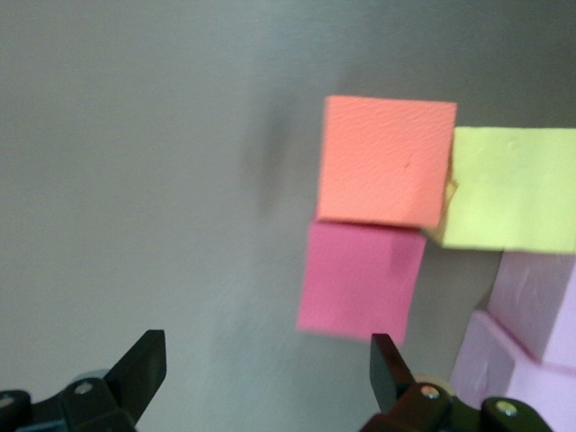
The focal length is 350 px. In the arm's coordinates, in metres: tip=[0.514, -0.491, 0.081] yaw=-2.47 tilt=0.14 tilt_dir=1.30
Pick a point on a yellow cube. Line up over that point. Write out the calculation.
Yellow cube: pixel (513, 189)
Going straight down, the gripper lands at: (290, 286)
Gap right in the picture: about 0.115 m
Gap up in the picture: about 0.073 m
Picture right, in the arm's axes = (cos(yaw), sin(yaw)) = (cos(-2.47), sin(-2.47)) = (-0.783, -0.622)
Picture up, in the arm's axes = (-sin(yaw), cos(yaw)) = (0.622, -0.783)
Move = gap right * picture right + gap up * picture up = 0.115 * (-0.783, -0.622) + 0.073 * (0.622, -0.783) = (-0.045, -0.129) m
Target = tip + move = (0.514, -0.491) + (-0.045, -0.129) = (0.469, -0.620) m
Length of the move = sqrt((-0.045)^2 + (-0.129)^2) = 0.137 m
Lined up before the move (within 0.02 m)? 0.137 >= 0.02, so no
